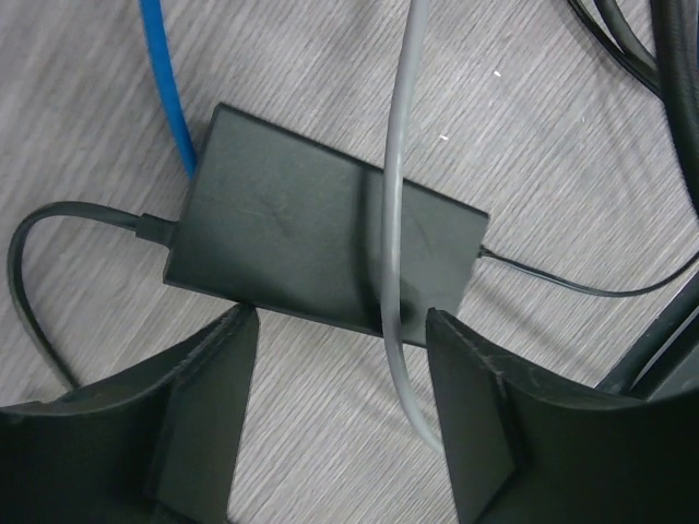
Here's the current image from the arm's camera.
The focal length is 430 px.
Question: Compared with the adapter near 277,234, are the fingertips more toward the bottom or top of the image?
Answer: bottom

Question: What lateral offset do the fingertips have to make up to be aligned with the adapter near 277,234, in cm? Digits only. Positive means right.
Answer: -1.9

